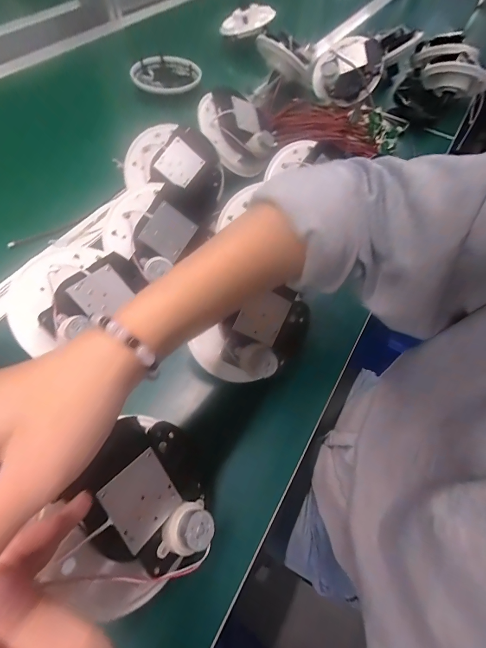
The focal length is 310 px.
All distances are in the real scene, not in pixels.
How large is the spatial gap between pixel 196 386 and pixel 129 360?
7.99 inches

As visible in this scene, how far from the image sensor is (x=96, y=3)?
0.73 meters

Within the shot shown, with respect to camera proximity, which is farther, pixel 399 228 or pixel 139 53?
pixel 139 53

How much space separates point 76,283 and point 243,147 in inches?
12.41

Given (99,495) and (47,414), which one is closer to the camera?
(47,414)

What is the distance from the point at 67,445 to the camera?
0.12 m

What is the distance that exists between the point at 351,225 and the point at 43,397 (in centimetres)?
19.5

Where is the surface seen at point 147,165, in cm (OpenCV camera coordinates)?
(-12.2, -20.1, 39.1)

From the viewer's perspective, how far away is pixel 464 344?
0.23m

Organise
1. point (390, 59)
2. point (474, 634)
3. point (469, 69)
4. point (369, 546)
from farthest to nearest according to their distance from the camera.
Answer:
point (390, 59) → point (469, 69) → point (369, 546) → point (474, 634)

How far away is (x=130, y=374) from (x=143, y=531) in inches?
5.19

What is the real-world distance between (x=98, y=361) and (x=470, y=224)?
210mm

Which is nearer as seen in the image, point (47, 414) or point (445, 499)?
point (47, 414)

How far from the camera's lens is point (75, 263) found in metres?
0.30

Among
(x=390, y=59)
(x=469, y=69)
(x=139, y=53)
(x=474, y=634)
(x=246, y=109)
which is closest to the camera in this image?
(x=474, y=634)

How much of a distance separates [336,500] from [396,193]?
0.33 metres

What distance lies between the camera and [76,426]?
0.12 meters

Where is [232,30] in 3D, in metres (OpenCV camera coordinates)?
(-0.024, -0.665, 0.696)

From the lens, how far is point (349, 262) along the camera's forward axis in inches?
8.77

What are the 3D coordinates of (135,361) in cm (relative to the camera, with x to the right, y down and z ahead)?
(-4.9, 1.7, 14.1)

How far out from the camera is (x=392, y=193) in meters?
0.20

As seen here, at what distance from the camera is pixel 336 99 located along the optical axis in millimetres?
589

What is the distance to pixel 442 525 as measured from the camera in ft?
0.67
